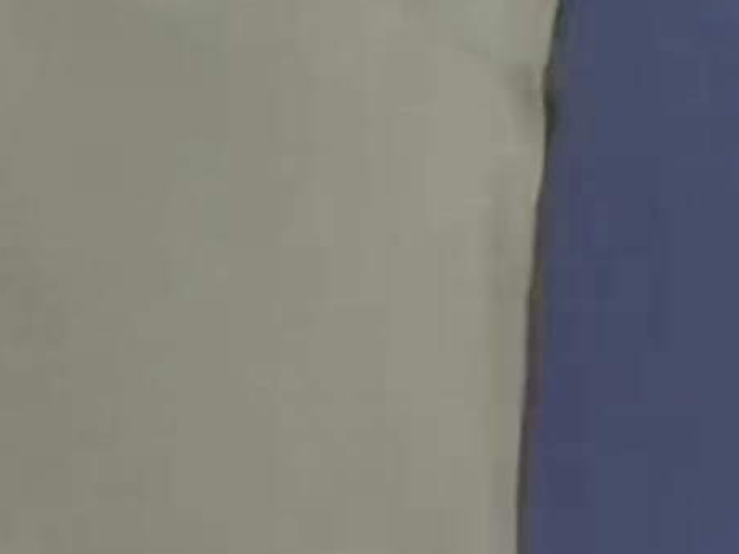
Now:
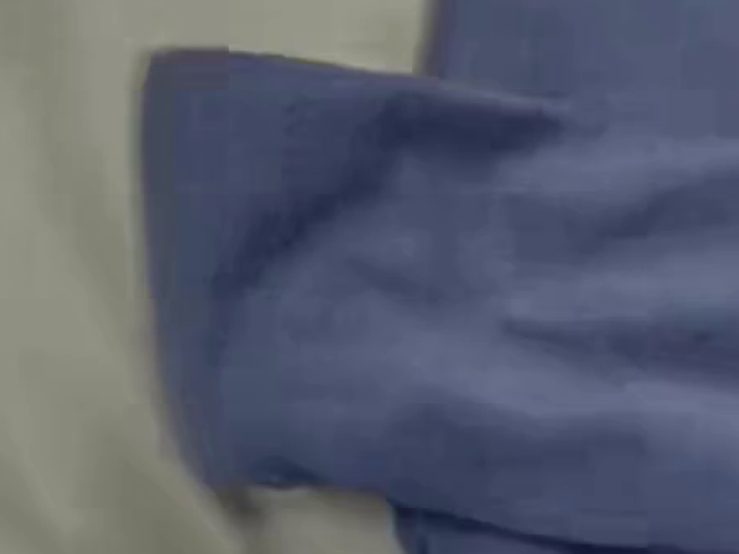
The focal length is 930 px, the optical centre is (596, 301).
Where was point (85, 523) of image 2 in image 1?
out of view
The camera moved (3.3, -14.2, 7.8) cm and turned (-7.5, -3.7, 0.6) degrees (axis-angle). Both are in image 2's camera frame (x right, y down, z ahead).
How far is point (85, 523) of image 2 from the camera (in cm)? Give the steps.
Match in image 1: out of view, so can't triangulate
Depth by eye ≈ 10.9 cm
